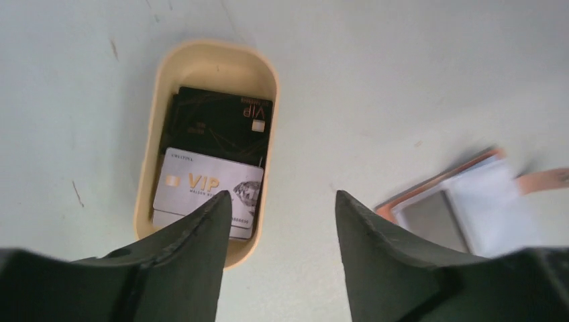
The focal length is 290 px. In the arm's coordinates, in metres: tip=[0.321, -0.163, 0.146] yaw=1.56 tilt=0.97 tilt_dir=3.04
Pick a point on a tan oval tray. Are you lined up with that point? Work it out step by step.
Tan oval tray: at (212, 65)
Going straight down, the gripper lands at: (268, 192)
Offset right in the image: about -0.053 m
Offset up in the image: about 0.121 m
Image right, in the arm's axes = (cos(yaw), sin(yaw)) = (cos(1.56), sin(1.56)) = (0.011, 1.000)
Image up, in the arm's axes = (-sin(yaw), cos(yaw)) = (-1.000, 0.011)
Move = offset right * image right + offset up * image up = -0.053 * (0.011, 1.000) + 0.121 * (-1.000, 0.011) = (-0.122, -0.052) m
Goal = tip + move = (0.321, -0.163) + (-0.122, -0.052) = (0.199, -0.215) m
Distance to move = sqrt((-0.122)^2 + (-0.052)^2) = 0.133 m
Lined up (within 0.02 m)? 0.133 >= 0.02, so no
